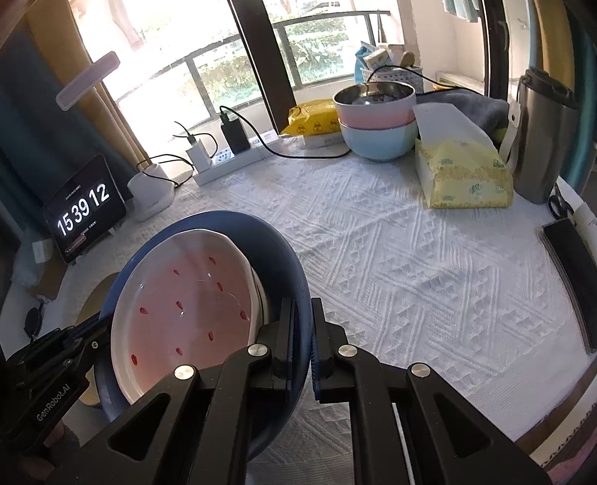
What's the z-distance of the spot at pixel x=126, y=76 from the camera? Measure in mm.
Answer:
1184
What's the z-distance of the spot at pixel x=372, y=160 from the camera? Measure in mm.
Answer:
334
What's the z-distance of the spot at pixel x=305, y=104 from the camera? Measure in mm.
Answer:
394
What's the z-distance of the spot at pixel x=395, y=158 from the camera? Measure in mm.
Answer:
322
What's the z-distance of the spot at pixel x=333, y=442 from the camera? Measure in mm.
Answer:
130
